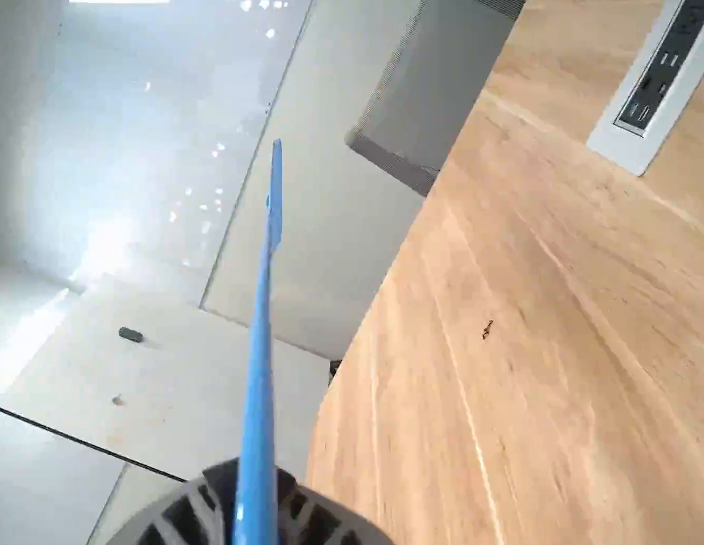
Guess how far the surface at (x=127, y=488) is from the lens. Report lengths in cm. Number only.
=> 206.8
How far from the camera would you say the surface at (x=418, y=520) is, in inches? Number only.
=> 20.9
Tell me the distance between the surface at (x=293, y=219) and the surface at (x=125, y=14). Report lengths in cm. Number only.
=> 137.5
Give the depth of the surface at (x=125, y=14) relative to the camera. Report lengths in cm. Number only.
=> 245.9
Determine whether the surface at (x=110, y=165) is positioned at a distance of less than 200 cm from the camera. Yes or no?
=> No
